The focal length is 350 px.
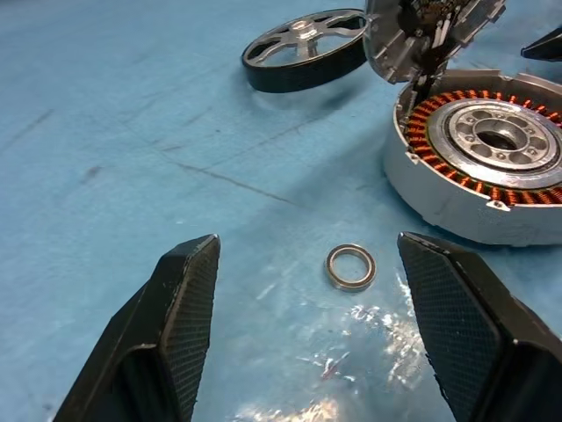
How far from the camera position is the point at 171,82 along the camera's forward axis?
0.23 m

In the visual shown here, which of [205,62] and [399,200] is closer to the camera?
[399,200]

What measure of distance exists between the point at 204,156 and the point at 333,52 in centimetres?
9.0

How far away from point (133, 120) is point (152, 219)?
0.08 m

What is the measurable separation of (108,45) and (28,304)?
0.713 ft

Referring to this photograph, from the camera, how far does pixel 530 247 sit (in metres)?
0.14

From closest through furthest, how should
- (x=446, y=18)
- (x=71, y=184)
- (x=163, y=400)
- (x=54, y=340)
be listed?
(x=163, y=400), (x=54, y=340), (x=446, y=18), (x=71, y=184)

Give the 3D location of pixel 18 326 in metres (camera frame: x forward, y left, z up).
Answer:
(0.129, 0.099, -0.043)

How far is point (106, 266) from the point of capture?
0.14 meters

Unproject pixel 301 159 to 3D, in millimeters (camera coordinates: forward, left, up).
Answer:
(181, -10, 28)

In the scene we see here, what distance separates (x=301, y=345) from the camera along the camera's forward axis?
12.2cm

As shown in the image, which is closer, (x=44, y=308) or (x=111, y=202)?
(x=44, y=308)

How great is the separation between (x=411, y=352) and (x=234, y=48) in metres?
0.23

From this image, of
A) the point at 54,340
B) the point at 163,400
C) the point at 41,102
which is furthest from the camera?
the point at 41,102

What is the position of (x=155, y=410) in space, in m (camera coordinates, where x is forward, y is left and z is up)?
(0.065, 0.024, -0.038)

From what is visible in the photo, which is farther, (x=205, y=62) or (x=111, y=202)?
(x=205, y=62)

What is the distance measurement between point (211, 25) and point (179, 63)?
0.06 m

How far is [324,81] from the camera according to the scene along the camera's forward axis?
196 millimetres

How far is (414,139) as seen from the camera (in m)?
0.15

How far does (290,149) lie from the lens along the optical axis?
7.33 inches

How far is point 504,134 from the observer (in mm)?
157

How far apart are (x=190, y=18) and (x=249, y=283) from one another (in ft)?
0.85

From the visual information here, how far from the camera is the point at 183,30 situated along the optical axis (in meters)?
0.28
